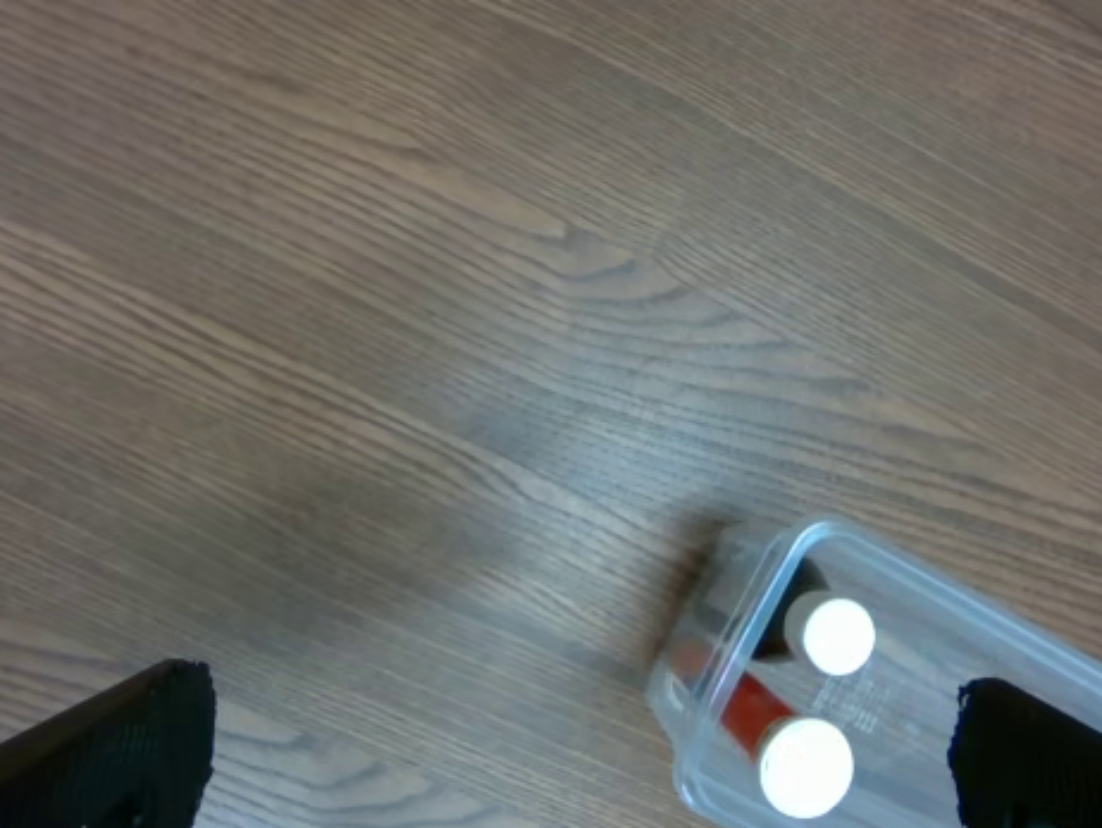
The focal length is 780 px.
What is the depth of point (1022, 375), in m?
0.444
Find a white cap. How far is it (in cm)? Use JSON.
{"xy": [802, 752], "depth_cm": 26.9}
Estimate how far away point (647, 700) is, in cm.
40.1
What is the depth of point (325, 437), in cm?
37.6
